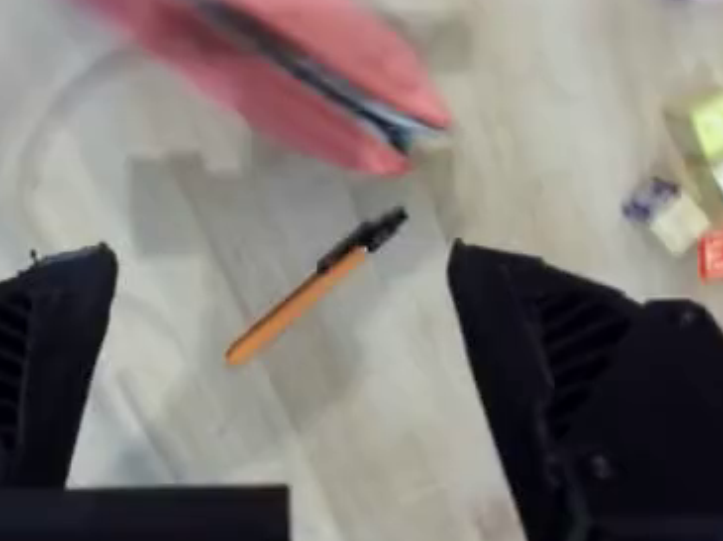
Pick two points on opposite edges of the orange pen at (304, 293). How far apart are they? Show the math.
Physical size ~ 14.5 cm
Edge pixels: (227, 362), (400, 208)
Size in pixels = sqrt((400 - 227)**2 + (362 - 208)**2) = 232 px
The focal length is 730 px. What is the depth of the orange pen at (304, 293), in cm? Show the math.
Distance = focal length * physical size / size in pixels = 730 * 14.5 / 232 = 45.6 cm
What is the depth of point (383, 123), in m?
0.348
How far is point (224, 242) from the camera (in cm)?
44.2
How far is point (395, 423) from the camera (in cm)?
48.7
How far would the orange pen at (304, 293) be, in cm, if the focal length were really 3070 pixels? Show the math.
Distance = focal length * physical size / size in pixels = 3070 * 14.5 / 232 = 191.9 cm
